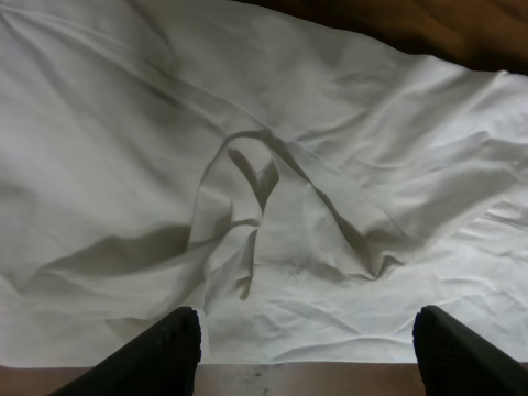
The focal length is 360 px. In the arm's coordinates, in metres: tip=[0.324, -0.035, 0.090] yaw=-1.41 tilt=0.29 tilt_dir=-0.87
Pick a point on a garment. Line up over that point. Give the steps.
Garment: at (273, 174)
Going straight down, the gripper lands at: (260, 208)
Error right in the image ≈ 0.007 m
Error up in the image ≈ 0.018 m
Image right, in the arm's axes = (cos(yaw), sin(yaw)) = (cos(-1.41), sin(-1.41)) = (0.160, -0.987)
Image up, in the arm's axes = (-sin(yaw), cos(yaw)) = (0.987, 0.160)
Move = error right · image right + error up · image up = 0.007 · (0.160, -0.987) + 0.018 · (0.987, 0.160) = (0.019, -0.004) m
Goal = tip + move = (0.324, -0.035) + (0.019, -0.004) = (0.343, -0.039) m
Distance to move = √(0.019² + (-0.004)²) = 0.019 m
Already lined up (within 0.02 m)? 0.019 < 0.02, so yes
